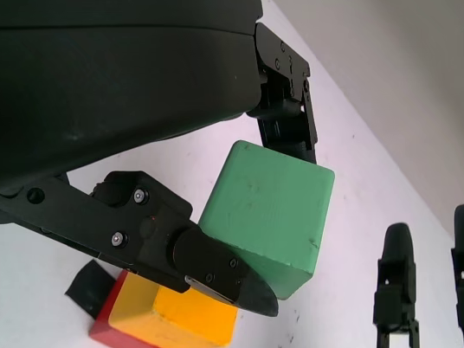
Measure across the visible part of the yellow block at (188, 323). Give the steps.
Real size ≈ 6.6 cm
Edges: (118, 295), (229, 340)
Size in the image = √((229 - 118)² + (340 - 295)²) = 120 px
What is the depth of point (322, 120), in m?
0.544
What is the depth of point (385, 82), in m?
0.587
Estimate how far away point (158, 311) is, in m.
0.155
